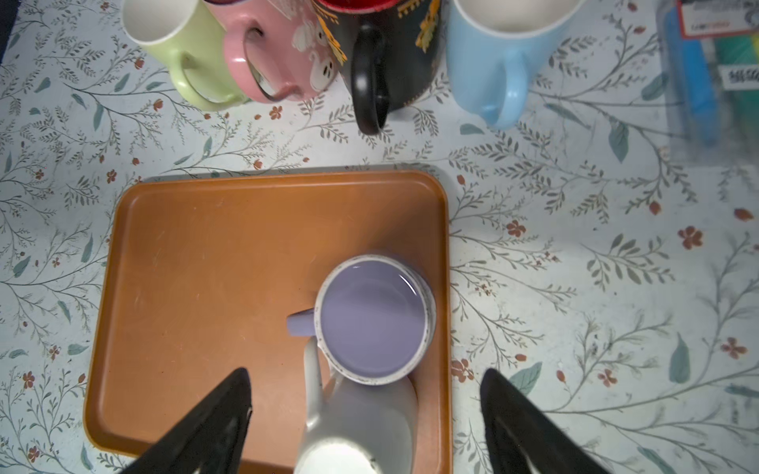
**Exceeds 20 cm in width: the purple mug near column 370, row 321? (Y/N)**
N.

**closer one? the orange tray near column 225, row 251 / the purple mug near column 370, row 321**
The purple mug.

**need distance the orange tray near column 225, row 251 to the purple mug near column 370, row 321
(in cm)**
20 cm.

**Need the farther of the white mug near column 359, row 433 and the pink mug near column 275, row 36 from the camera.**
The pink mug.

